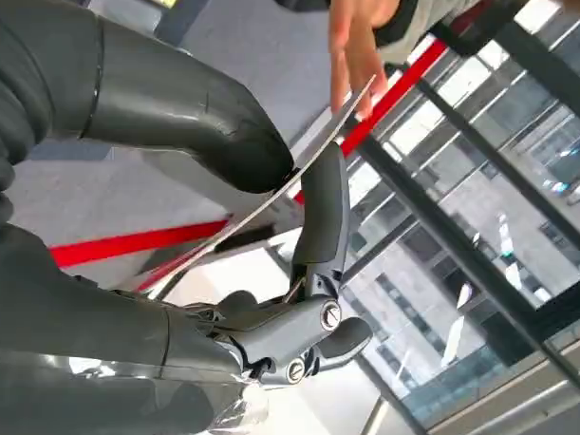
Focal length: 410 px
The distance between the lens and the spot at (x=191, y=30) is 1.75 m.
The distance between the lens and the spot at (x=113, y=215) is 2.46 m.
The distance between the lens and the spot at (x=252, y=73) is 2.27 m.
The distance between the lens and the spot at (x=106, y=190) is 2.22 m.
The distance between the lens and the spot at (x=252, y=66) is 2.22 m.
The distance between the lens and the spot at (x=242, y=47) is 2.04 m.
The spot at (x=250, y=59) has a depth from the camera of 2.16 m.
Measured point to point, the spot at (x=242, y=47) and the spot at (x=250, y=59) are 0.12 m apart.
